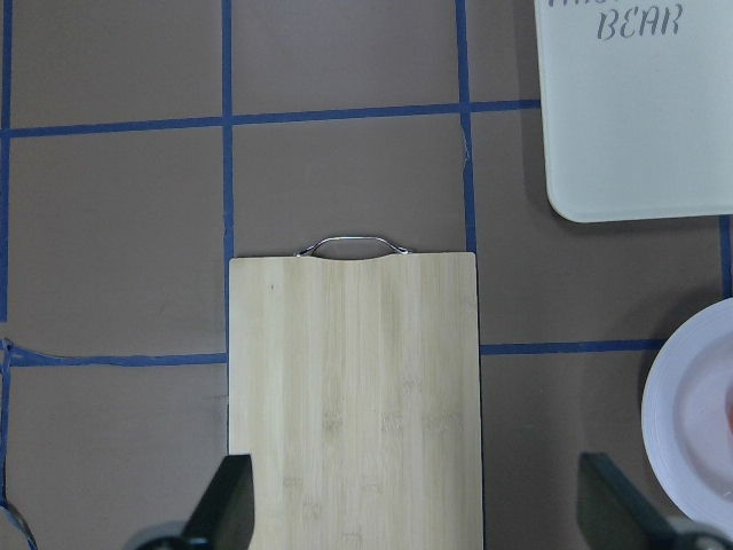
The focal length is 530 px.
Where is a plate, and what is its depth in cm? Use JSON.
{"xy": [688, 390], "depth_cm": 49.1}
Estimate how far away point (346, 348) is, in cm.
51.2
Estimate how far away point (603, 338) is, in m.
0.51
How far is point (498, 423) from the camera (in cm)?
51.4
